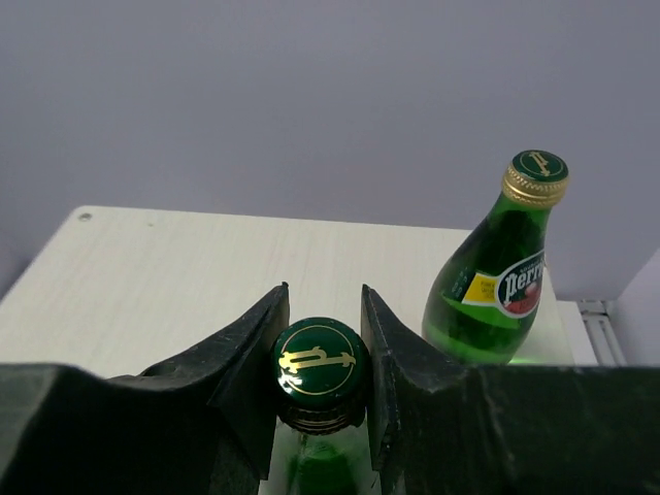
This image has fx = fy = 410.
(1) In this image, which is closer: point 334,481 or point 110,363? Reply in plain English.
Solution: That's point 334,481.
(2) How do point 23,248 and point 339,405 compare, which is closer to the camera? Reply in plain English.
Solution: The closer one is point 339,405.
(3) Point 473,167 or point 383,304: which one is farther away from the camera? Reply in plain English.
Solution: Point 473,167 is deeper.
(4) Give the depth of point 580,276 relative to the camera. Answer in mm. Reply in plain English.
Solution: The depth is 731 millimetres.
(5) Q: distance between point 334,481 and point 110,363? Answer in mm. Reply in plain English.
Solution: Straight line: 272 millimetres.
